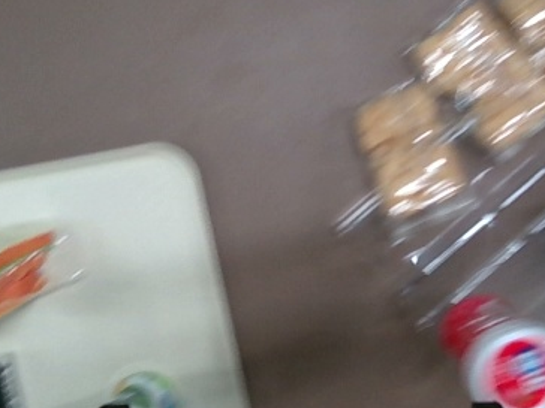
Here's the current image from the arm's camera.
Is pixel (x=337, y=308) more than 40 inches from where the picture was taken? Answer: No.
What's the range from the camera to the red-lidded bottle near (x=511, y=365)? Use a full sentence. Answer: Along the camera's viewing axis, the red-lidded bottle near (x=511, y=365) is 12.3 inches out.
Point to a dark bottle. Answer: I don't see a dark bottle.
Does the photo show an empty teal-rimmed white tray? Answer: No.
